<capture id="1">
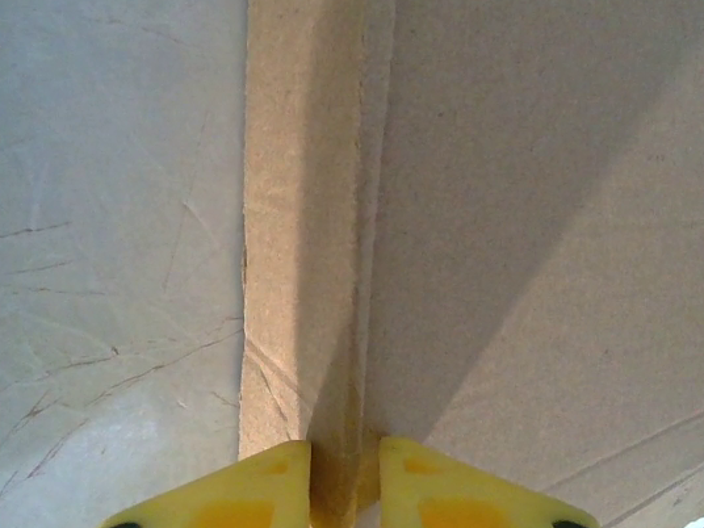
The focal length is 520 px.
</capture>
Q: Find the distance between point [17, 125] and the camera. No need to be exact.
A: 8 cm.
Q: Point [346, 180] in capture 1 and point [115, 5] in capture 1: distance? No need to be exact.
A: 5 cm.
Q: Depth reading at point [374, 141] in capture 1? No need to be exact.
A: 8 cm.
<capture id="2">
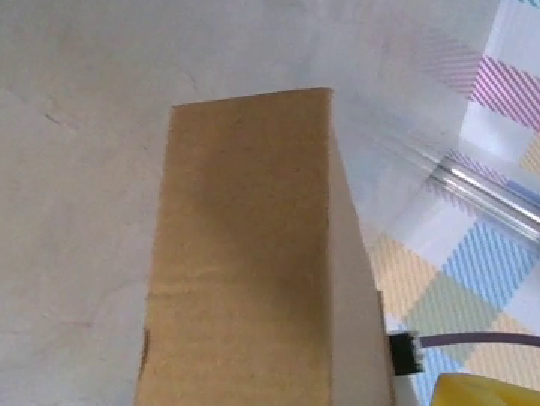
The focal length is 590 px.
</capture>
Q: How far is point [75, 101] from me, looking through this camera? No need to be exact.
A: 18 cm.
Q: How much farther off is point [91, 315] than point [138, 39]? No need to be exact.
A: 8 cm.
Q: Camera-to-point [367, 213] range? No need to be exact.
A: 62 cm.
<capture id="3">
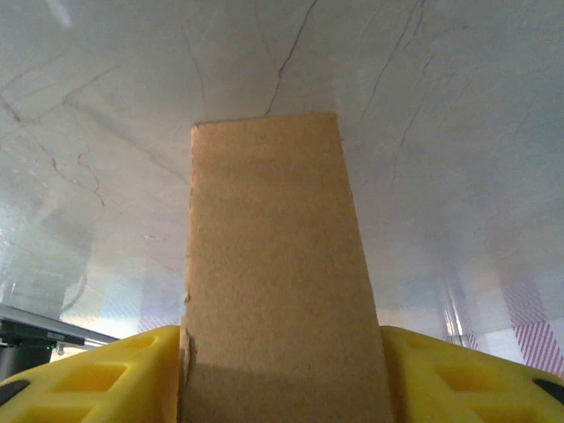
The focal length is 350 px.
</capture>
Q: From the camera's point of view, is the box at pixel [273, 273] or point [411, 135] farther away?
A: Point [411, 135].
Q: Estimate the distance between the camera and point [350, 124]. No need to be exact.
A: 10 cm.
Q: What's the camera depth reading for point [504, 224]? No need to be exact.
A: 18 cm.
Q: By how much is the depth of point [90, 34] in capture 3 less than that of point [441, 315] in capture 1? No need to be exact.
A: 5 cm.
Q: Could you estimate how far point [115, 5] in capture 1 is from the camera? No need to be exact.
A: 8 cm.
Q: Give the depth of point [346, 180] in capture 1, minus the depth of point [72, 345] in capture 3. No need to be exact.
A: -44 cm.
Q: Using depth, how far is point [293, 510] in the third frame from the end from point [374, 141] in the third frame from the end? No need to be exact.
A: 6 cm.
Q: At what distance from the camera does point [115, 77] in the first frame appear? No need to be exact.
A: 8 cm.
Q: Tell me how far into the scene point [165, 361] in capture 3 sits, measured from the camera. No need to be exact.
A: 8 cm.
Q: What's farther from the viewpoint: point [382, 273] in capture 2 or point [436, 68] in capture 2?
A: Point [382, 273] in capture 2.
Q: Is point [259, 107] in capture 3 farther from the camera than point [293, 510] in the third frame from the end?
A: Yes.
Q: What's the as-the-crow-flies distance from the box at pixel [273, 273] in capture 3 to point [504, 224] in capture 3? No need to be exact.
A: 15 cm.
